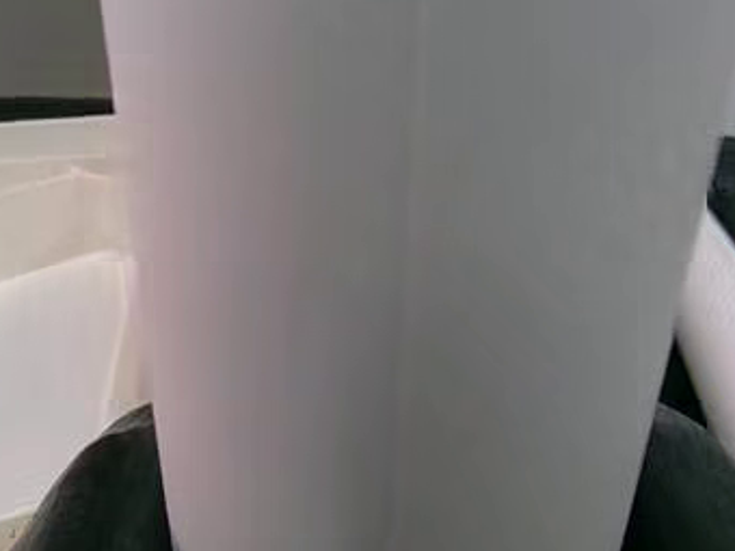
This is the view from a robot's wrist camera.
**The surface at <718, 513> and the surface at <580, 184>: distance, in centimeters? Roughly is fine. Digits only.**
3

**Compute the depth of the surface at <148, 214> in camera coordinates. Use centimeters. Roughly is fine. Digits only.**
6

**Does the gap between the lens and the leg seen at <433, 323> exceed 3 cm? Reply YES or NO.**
YES

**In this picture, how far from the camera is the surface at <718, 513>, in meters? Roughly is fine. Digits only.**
0.06

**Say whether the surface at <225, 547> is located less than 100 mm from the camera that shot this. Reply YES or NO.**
YES

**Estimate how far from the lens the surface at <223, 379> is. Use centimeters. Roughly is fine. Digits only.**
6

